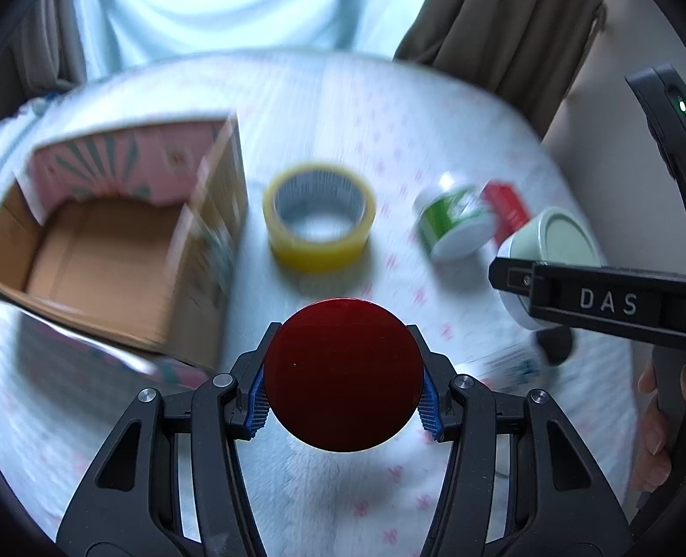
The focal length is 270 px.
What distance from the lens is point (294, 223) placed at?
23.9cm

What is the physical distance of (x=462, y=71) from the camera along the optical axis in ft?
1.659

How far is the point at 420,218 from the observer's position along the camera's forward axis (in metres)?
0.239

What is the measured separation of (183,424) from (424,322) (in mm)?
190

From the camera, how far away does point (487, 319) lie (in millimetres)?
222

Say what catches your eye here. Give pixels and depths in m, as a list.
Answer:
- open box (113,265): 0.186 m
- red cap (343,379): 0.079 m

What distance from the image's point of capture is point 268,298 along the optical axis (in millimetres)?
205

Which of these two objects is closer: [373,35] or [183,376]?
[183,376]

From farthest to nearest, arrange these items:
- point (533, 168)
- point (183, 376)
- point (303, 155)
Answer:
point (533, 168), point (303, 155), point (183, 376)

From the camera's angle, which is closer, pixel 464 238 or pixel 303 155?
pixel 464 238

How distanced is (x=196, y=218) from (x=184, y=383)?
11.2cm

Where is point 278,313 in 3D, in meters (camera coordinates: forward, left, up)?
(0.201, 0.049, -0.027)

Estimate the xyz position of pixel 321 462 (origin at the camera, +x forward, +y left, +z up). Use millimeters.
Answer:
(155, 15, -128)

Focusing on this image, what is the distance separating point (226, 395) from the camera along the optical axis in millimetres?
72

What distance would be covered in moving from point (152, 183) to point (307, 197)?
15.7cm

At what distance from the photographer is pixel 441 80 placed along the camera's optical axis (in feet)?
1.471

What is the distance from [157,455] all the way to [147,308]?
0.574 ft

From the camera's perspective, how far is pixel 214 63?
37.8cm
